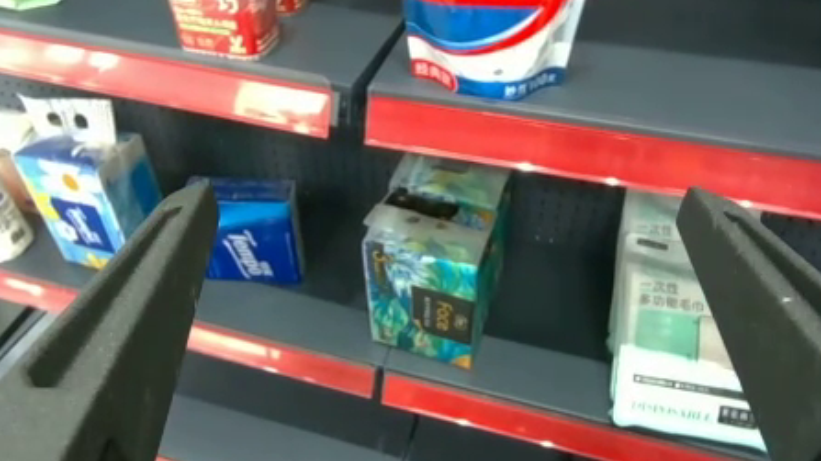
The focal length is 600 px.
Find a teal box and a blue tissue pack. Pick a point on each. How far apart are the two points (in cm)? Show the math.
Teal box: at (436, 267), depth ≈ 62.6 cm
Blue tissue pack: at (256, 236), depth ≈ 75.7 cm
Gap in the image plane ≈ 22.2 cm
Depth gap = 75.7 − 62.6 = 13.1 cm
Distance = √(gap in the image plane² + depth gap²) = √(22.2² + 13.1²) = 25.8 cm
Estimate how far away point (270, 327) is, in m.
0.77
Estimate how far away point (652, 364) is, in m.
0.67
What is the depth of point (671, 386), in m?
0.67
